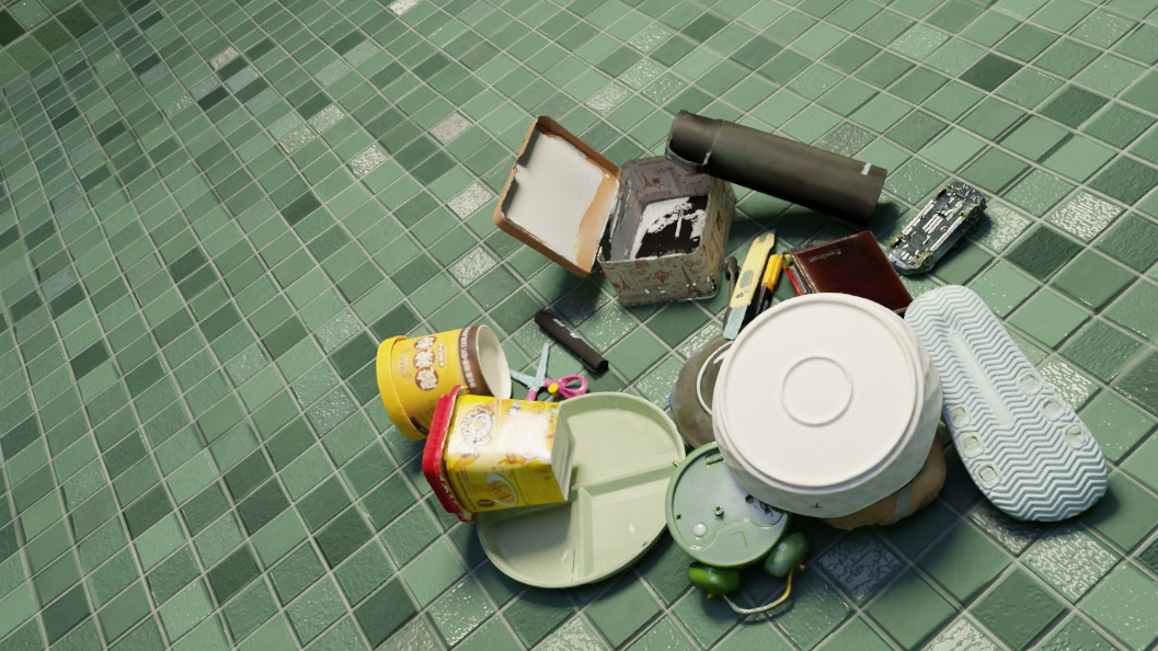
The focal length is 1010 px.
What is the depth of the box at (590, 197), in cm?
118.4
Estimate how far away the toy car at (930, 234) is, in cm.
108.2
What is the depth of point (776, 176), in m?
1.09
